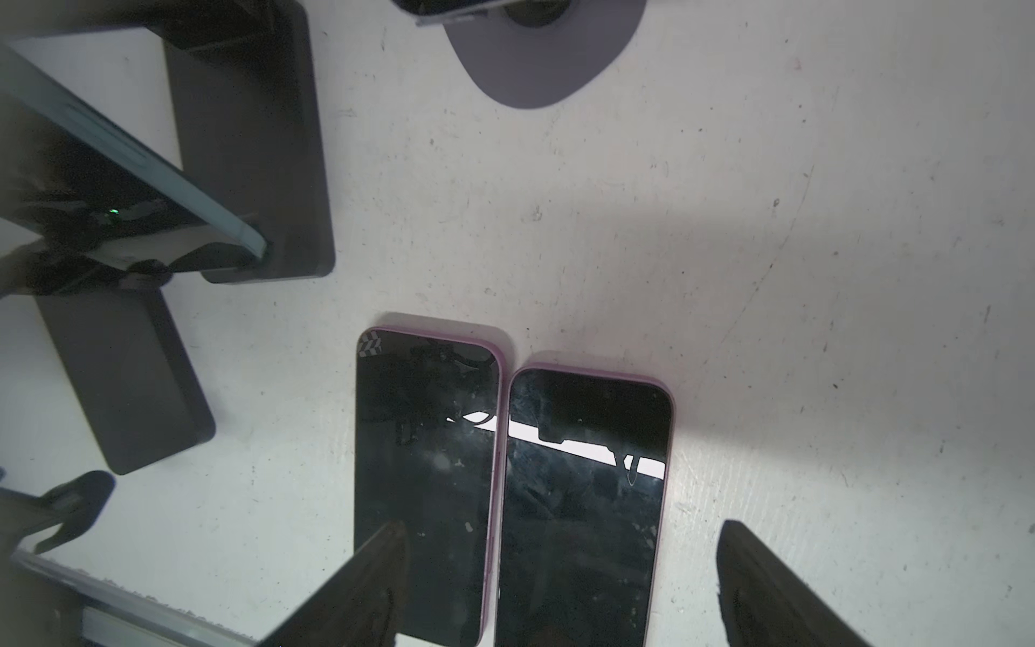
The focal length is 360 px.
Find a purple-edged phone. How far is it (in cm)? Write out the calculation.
Pixel: (582, 503)
Edge pixels: (504, 505), (662, 513)
Apparent size = √((662 − 504)² + (513 − 505)²) = 158 px
Real size ≈ 6.9 cm
Distance = focal length × real size / apparent size = 360 × 6.9 / 158 = 15.7 cm
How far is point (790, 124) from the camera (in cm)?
13.5
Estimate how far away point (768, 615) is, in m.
0.070
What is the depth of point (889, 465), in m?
0.142
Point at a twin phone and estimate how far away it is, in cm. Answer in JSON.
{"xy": [426, 436], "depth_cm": 16.9}
